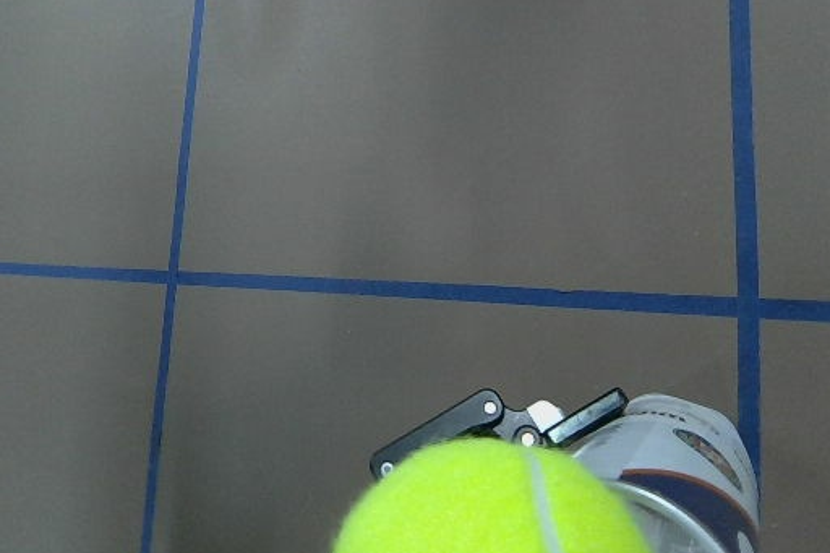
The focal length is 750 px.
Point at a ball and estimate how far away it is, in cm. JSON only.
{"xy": [472, 508], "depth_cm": 13.1}
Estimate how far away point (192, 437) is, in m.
0.532
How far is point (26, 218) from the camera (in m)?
0.661
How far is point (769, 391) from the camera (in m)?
0.361
